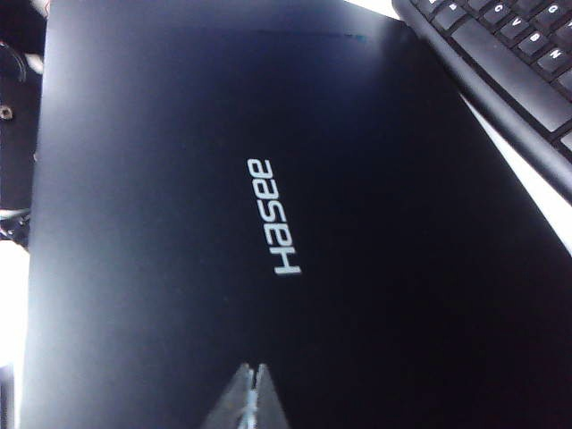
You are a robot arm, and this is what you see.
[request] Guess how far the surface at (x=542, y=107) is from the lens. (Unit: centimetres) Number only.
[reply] 25
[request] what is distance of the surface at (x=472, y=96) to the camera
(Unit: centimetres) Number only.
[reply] 28
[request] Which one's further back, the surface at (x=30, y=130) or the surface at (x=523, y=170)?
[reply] surface at (x=523, y=170)
